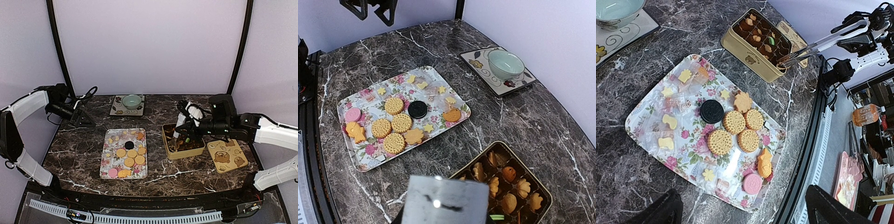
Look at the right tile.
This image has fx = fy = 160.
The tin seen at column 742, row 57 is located 35.1 centimeters from the end effector's fingertips.
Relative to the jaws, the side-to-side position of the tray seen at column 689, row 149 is 9.2 centimeters to the left.
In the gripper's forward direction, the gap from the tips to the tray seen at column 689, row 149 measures 15.0 centimeters.
